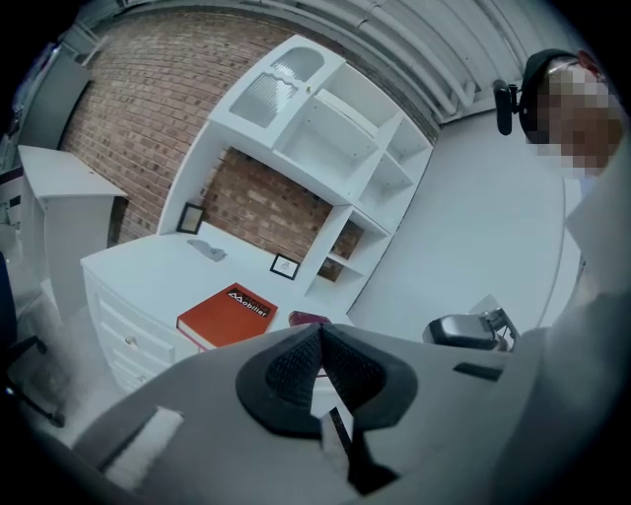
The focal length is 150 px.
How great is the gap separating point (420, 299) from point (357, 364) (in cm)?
92.0

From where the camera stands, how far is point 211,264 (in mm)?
530

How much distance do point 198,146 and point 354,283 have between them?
989 mm

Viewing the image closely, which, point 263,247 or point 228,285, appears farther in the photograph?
point 263,247

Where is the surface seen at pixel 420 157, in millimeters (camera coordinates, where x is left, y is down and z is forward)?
(-635, -578, 728)

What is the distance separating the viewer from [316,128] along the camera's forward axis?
688mm

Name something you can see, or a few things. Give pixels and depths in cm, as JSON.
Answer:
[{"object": "shelf", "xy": [335, 127], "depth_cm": 62.0}]

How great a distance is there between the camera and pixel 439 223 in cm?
81.7

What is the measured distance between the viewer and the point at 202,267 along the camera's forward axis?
0.474 m

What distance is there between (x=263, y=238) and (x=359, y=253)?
591 mm

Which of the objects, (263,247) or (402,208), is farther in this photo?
(263,247)

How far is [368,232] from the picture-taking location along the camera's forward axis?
90.7cm

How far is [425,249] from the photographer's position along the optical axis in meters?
0.849

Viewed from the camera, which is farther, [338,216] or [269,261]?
[269,261]

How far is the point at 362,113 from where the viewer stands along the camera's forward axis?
2.327ft

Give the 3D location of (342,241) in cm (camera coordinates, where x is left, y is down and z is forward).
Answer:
(-17.1, -6.4, 101.9)

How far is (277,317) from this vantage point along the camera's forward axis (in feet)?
1.565

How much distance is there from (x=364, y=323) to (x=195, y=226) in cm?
125.0
